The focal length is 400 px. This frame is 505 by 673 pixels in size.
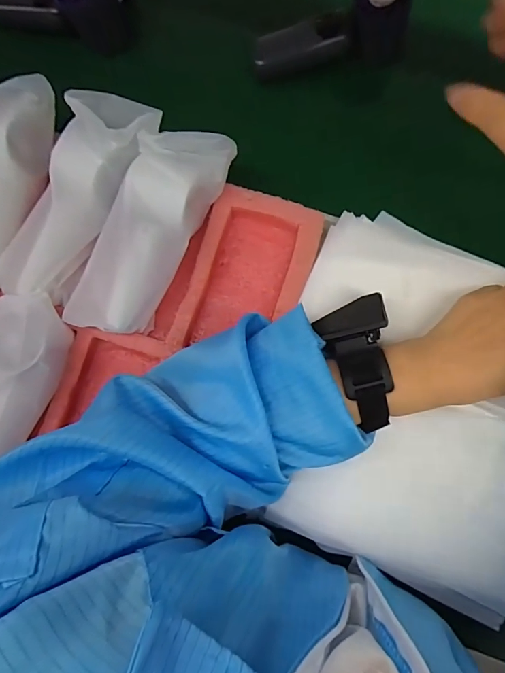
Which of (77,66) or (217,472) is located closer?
(217,472)

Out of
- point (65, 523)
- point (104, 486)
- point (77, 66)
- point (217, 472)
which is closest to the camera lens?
point (65, 523)

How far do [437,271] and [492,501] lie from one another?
192 millimetres

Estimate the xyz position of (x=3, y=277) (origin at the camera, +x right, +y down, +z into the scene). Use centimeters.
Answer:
(-21.3, -5.1, 34.1)

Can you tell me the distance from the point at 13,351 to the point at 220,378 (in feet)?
0.545

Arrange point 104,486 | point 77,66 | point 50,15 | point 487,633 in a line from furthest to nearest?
point 77,66 > point 50,15 > point 487,633 > point 104,486

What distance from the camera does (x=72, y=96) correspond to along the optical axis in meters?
0.329

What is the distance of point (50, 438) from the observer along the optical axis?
0.238 m

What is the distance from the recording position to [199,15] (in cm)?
44.4

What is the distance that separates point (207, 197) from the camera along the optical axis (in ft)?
1.130

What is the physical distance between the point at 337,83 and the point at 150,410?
15.61 inches

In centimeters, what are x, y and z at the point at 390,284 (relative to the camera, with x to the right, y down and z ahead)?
(12.0, -4.5, 34.7)

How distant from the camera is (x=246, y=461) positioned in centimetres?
27.9

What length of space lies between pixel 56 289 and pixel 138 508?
217 mm

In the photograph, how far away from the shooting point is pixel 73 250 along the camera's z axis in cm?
35.1

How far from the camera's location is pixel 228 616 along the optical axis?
0.651ft

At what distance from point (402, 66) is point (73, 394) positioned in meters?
0.456

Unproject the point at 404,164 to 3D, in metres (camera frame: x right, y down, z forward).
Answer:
(0.149, -0.168, 0.390)

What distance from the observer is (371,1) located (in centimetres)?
35.6

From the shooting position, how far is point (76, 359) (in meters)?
0.357

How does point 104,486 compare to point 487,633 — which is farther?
point 487,633

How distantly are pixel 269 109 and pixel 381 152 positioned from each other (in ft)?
0.478

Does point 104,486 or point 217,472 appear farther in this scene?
point 217,472
